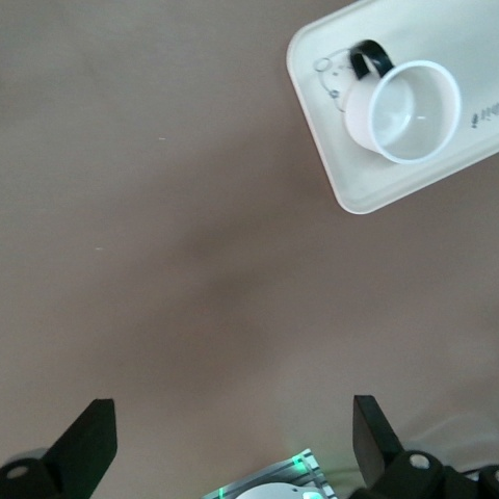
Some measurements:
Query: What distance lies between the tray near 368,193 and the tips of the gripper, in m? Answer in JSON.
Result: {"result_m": 0.385}
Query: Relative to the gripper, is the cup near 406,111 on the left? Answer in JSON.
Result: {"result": false}
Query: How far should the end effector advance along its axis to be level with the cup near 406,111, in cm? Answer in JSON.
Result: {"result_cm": 32.5}
